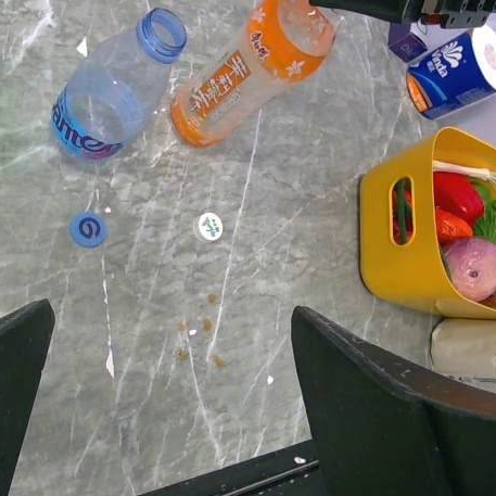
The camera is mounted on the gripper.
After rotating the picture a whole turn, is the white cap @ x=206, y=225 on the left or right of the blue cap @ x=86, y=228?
Right.
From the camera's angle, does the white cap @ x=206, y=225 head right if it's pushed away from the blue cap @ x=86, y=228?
Yes.
